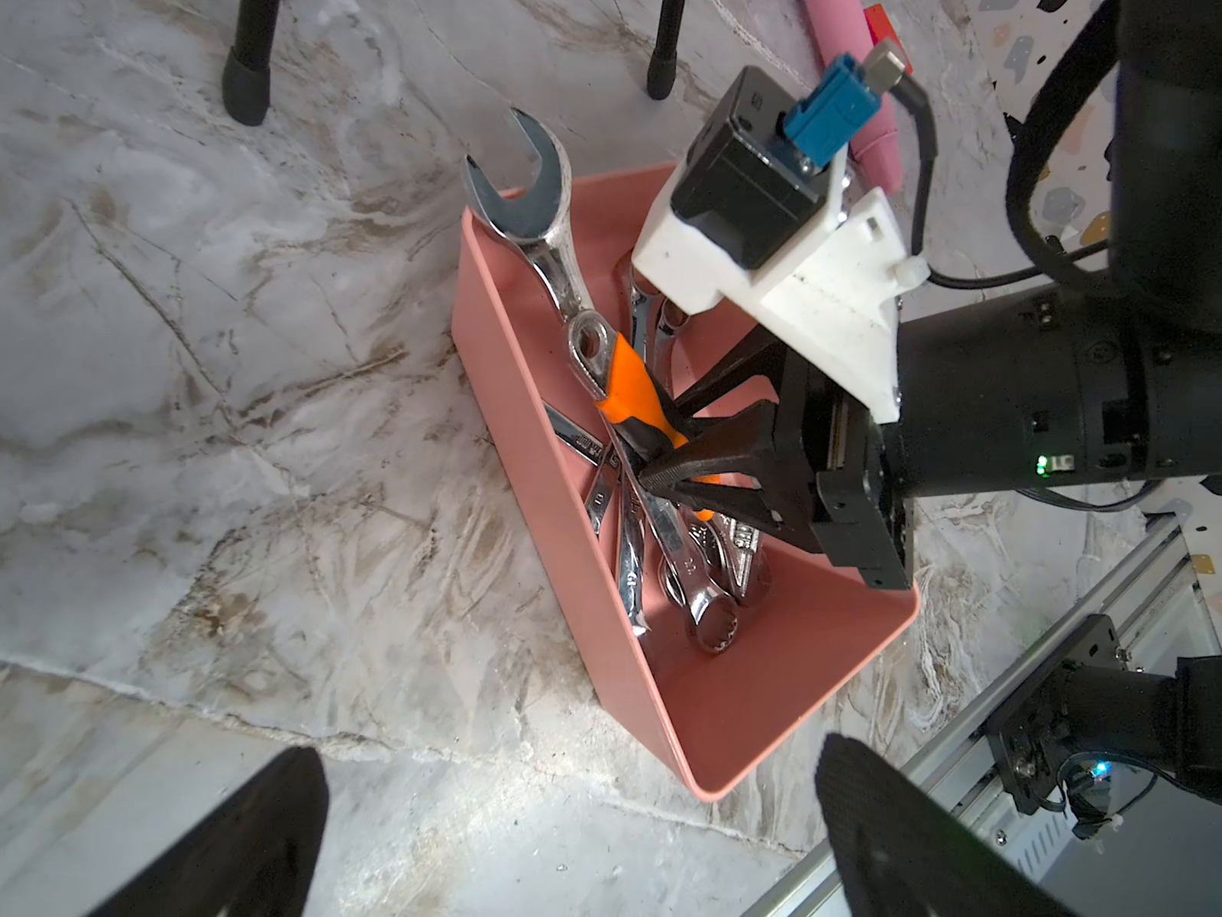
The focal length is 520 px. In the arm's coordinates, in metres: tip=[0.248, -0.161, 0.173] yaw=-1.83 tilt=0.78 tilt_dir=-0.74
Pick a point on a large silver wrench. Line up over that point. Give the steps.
Large silver wrench: pixel (522, 200)
Going straight down, the gripper lands at: (431, 664)
Offset right in the image ~ 0.007 m
Offset up in the image ~ 0.159 m
Image right, in the arm's axes = (cos(yaw), sin(yaw)) = (cos(-1.83), sin(-1.83)) = (-0.256, -0.967)
Image up, in the arm's axes = (-sin(yaw), cos(yaw)) = (0.967, -0.256)
Move = offset right * image right + offset up * image up = 0.007 * (-0.256, -0.967) + 0.159 * (0.967, -0.256) = (0.152, -0.047) m
Goal = tip + move = (0.248, -0.161) + (0.152, -0.047) = (0.400, -0.208) m
Distance to move = sqrt(0.152**2 + (-0.047)**2) = 0.159 m
Already lined up (within 0.02 m)? 0.159 >= 0.02, so no
